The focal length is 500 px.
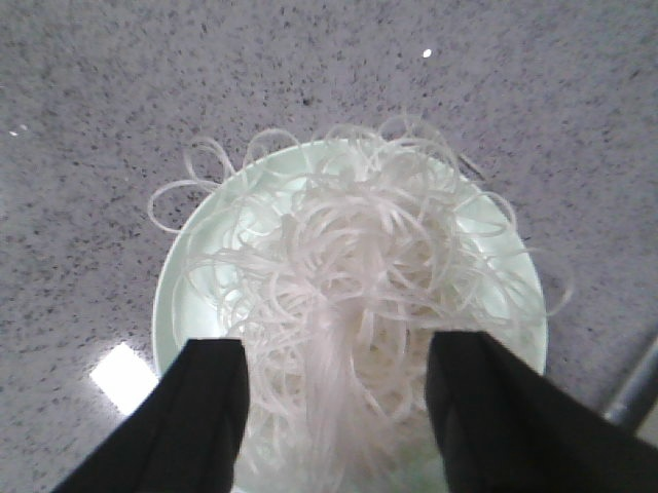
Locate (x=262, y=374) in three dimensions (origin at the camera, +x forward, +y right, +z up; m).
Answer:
(0.210, -0.026, -0.058)

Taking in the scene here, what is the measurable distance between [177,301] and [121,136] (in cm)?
11.2

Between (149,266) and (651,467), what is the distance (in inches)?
9.50

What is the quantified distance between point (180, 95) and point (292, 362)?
0.184 metres

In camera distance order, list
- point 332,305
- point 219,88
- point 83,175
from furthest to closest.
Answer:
point 219,88
point 83,175
point 332,305

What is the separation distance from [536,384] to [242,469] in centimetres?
16.3

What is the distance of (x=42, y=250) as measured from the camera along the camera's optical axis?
0.270 metres

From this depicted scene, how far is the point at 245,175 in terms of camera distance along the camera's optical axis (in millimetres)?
263

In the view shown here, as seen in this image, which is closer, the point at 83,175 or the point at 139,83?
the point at 83,175

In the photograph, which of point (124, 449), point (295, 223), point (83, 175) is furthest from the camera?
point (83, 175)

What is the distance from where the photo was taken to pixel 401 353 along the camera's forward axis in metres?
0.201

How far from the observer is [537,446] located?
3.06 inches

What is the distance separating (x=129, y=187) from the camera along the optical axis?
283 millimetres

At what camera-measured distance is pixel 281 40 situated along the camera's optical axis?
0.319 metres

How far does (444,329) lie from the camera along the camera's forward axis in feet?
0.687

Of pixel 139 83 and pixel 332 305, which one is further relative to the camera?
pixel 139 83

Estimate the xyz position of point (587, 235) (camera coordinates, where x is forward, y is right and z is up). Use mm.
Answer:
(274, 141, -1)

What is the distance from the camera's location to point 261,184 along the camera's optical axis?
0.267 meters

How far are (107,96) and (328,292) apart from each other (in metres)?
0.195

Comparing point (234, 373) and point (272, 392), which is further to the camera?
point (272, 392)

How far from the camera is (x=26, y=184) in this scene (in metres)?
0.283

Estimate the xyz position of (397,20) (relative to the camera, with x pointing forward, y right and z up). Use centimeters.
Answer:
(32.4, 4.6, 13.7)

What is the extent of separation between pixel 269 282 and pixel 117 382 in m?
0.092
